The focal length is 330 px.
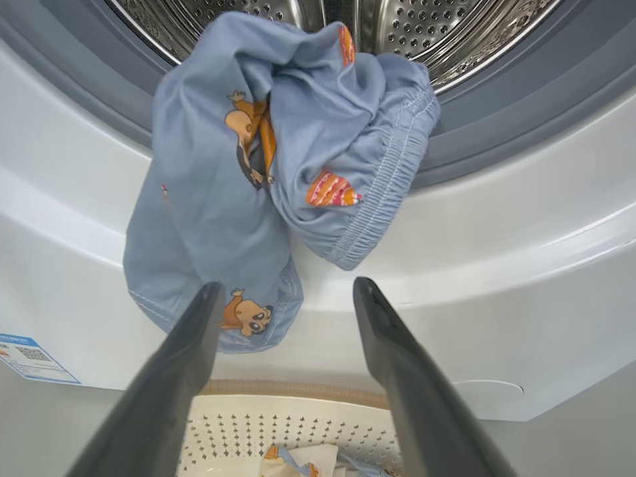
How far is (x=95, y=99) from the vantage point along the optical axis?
5.41 inches

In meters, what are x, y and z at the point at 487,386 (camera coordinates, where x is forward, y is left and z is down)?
(0.314, -0.157, 0.138)

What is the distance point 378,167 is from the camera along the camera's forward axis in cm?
13.2

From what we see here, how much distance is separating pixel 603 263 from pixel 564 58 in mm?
115

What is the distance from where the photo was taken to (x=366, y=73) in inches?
5.83

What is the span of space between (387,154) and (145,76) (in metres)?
0.132

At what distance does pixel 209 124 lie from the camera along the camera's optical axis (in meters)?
0.122

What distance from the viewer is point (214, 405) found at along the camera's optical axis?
26.8 cm

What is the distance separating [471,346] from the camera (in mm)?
257

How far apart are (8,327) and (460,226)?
0.345 m

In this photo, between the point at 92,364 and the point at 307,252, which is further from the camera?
the point at 92,364

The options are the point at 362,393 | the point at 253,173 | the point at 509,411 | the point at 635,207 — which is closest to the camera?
the point at 253,173

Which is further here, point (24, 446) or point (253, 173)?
point (24, 446)

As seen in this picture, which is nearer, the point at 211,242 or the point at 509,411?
the point at 211,242

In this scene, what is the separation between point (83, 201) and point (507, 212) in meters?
0.235

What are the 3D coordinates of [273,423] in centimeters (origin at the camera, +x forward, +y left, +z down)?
(29.9, 4.1, 16.9)

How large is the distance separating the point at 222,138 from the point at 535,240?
0.180 meters

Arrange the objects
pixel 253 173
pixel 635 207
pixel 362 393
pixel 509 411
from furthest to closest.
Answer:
pixel 509 411, pixel 362 393, pixel 635 207, pixel 253 173

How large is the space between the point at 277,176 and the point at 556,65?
0.426ft

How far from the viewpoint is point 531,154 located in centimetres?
16.1

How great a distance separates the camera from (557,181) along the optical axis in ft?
0.558

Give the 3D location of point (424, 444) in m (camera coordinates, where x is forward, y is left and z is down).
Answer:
(0.063, -0.020, 0.039)

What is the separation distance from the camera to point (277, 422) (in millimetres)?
295
